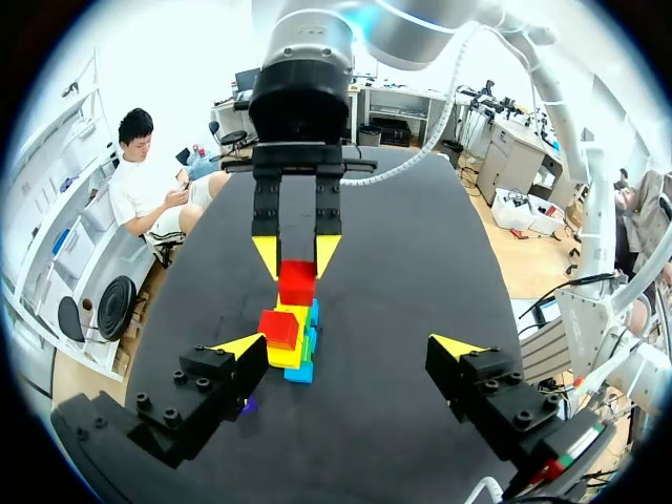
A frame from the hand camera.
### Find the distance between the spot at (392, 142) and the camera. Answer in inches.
93.2 in or so.

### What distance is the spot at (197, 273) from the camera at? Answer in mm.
Its depth is about 361 mm.

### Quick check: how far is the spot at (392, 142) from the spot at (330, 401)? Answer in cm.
Around 270.3 cm, point to point.

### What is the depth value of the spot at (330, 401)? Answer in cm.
Somewhere near 24.0 cm.

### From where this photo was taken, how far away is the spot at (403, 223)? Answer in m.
I'd estimate 0.442 m.

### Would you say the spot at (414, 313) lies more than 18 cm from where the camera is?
Yes.

